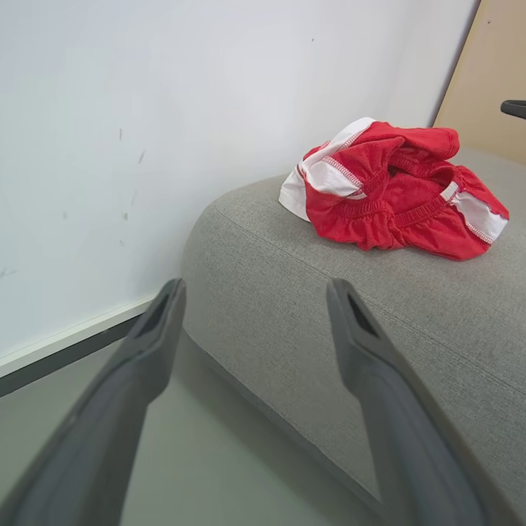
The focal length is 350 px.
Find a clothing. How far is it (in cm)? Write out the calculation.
Pixel: (378, 188)
Edge pixels: (291, 173), (498, 201)
Span in pixels = sqrt((498 - 291)**2 + (201 - 173)**2) = 209 px
Real span ~ 25.3 cm
Depth = focal length * real span / span in pixels = 350 * 25.3 / 209 = 42.4 cm
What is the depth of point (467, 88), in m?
1.268
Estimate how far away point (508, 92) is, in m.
1.191
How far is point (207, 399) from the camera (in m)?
0.603
